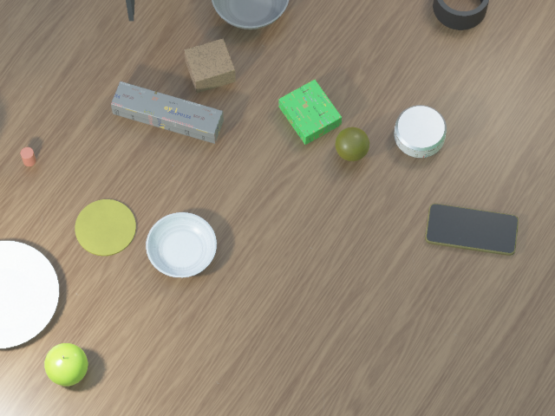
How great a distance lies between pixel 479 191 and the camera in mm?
2612

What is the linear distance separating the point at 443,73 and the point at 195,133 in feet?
1.433

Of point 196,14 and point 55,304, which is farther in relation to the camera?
point 196,14

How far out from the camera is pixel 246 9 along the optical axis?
274.7cm

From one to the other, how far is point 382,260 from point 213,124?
0.358 meters

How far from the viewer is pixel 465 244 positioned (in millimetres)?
2565

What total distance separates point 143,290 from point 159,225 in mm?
109

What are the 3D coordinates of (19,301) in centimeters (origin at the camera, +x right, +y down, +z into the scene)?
(-41.1, 14.8, 253.0)

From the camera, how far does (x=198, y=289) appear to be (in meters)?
2.542

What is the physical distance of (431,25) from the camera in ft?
8.986

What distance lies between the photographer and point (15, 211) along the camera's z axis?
102.27 inches

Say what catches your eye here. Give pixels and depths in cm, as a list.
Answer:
- ball (352, 144): 258.7 cm
- box (210, 65): 266.0 cm

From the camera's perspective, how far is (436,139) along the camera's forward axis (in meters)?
2.611

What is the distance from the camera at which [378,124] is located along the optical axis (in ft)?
8.733

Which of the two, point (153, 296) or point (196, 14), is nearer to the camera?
point (153, 296)

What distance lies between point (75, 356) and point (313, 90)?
0.604 meters

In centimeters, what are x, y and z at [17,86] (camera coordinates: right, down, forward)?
(-44.0, -20.6, 269.1)
